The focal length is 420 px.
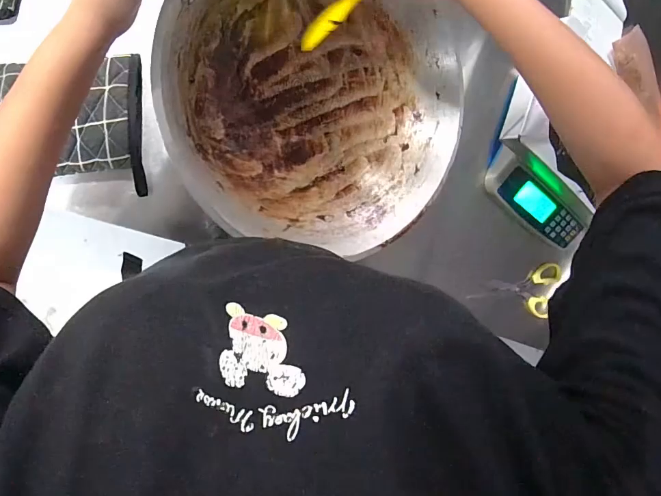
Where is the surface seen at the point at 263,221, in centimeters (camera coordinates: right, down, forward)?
(-6.5, -2.6, 40.9)

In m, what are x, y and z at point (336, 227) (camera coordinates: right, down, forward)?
(0.007, -0.023, 0.471)

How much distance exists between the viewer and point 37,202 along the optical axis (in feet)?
0.806

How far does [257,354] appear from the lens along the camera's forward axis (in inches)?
7.80

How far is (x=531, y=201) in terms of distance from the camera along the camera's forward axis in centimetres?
59.5

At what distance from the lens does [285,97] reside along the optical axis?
457 mm

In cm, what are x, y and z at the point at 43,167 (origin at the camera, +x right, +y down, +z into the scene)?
(-18.8, -6.1, 23.0)

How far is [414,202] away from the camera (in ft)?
1.653

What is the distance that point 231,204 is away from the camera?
0.380 meters

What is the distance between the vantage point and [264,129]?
1.482 feet

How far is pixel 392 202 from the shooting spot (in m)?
0.505

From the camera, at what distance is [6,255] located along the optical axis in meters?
0.232
